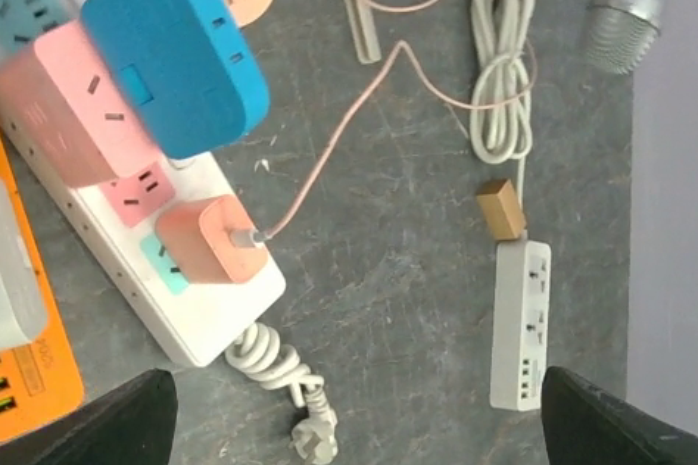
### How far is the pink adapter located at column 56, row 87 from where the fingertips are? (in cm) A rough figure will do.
17 cm

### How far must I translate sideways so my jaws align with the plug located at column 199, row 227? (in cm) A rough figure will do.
7 cm left

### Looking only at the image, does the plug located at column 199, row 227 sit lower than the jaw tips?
no

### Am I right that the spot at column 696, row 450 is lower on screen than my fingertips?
yes

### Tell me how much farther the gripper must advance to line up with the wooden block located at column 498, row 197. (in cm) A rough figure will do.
35 cm

